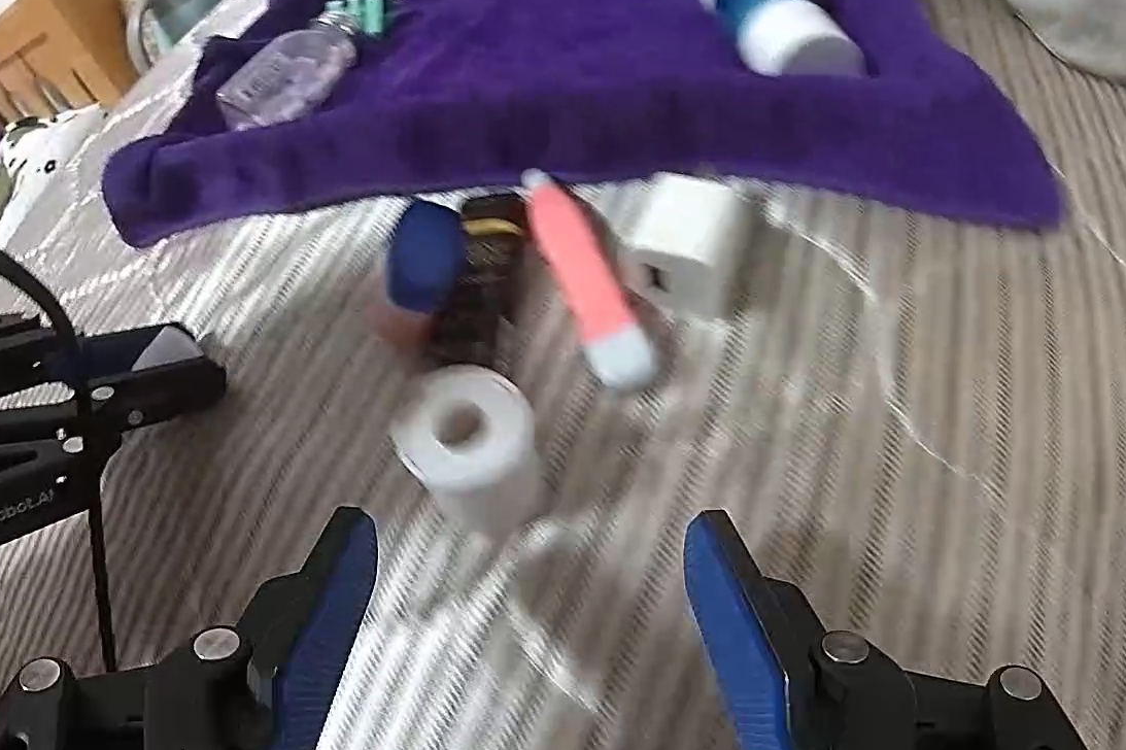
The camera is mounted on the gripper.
Would the white tape roll go between two walls 10 mm apart? Reply YES or NO. -> NO
real length of the white tape roll (millimeters)? -> 41
